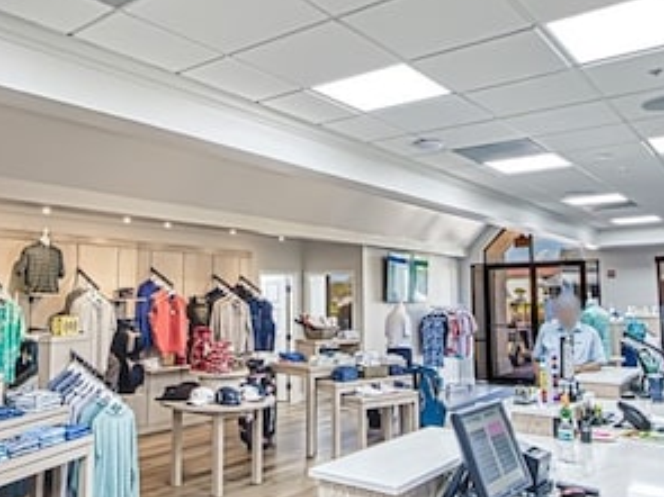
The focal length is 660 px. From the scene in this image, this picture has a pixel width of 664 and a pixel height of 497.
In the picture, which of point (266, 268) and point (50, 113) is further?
point (266, 268)

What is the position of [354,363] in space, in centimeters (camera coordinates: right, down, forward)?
(22, 128, 768)

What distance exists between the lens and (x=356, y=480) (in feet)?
7.90

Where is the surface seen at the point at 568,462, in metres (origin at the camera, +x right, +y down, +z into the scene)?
(0.99, 0.90, 3.00)

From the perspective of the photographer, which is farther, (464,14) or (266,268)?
(266,268)

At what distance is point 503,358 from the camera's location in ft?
44.2

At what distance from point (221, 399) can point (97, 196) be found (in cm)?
218

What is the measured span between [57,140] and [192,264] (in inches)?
164

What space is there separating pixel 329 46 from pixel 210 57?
0.68 m

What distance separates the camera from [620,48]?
3668mm

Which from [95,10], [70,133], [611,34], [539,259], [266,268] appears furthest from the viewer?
[539,259]

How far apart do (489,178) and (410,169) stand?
1204 millimetres

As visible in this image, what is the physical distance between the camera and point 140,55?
3.51 m

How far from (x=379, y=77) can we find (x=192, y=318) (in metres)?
5.57

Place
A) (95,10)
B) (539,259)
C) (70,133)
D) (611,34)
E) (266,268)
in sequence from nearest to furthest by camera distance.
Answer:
(95,10), (611,34), (70,133), (266,268), (539,259)

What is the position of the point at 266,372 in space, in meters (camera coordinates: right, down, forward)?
(-0.78, 1.40, 7.66)

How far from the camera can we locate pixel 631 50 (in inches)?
146

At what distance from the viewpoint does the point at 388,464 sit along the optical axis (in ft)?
8.47

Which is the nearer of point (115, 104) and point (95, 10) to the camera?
point (95, 10)

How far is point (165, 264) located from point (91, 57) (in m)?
5.37

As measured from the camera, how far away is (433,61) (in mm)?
3810

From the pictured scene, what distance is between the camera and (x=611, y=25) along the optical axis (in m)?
3.37

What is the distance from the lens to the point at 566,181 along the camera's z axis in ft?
24.7
